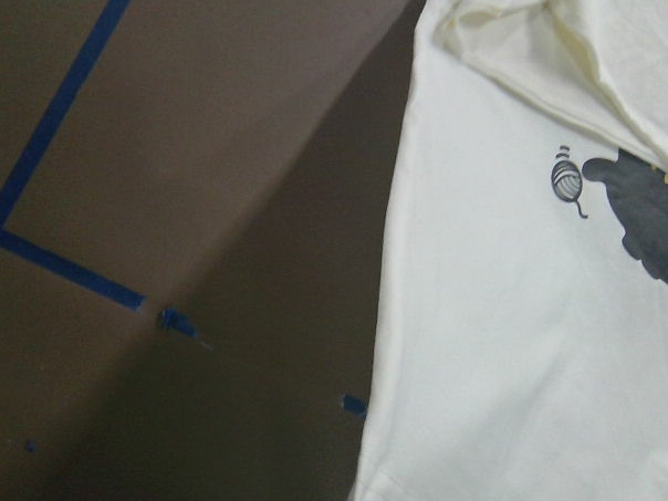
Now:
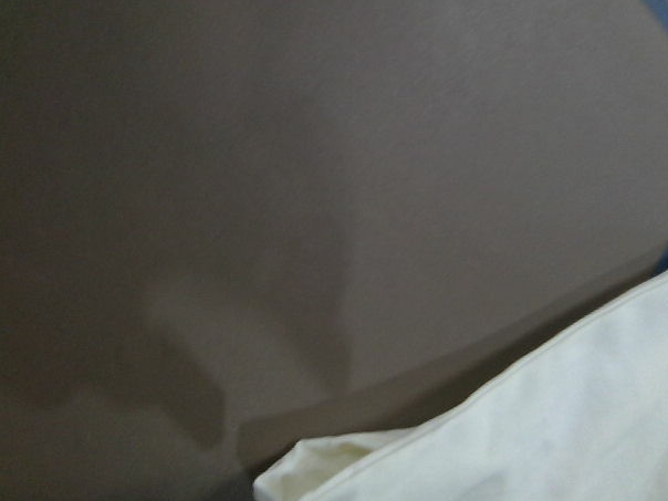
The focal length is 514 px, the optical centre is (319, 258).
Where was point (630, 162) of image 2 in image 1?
out of view
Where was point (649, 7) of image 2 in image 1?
out of view
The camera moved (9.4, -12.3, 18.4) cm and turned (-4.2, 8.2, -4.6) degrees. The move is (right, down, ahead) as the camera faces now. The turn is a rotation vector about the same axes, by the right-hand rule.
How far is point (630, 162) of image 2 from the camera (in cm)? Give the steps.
In image 1: out of view, so can't triangulate
Depth by eye: about 23.4 cm
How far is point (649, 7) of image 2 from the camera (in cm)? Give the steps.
In image 1: out of view, so can't triangulate
Depth by eye: about 22.8 cm
